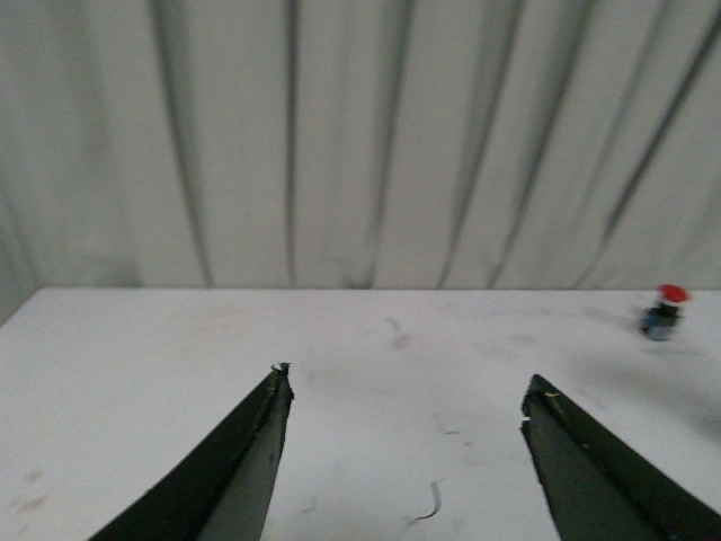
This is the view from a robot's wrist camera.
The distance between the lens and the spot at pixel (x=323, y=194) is 58.6 centimeters.
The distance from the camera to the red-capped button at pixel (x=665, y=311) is 61.8 centimeters.
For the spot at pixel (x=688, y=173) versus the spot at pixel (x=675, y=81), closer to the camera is the spot at pixel (x=675, y=81).
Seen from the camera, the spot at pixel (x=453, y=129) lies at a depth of 53.9 centimeters.
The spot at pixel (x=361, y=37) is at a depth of 47.9 centimeters.
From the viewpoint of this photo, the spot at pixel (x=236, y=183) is 56.5 centimeters away.
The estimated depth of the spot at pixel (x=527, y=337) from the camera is 63.4 centimeters.
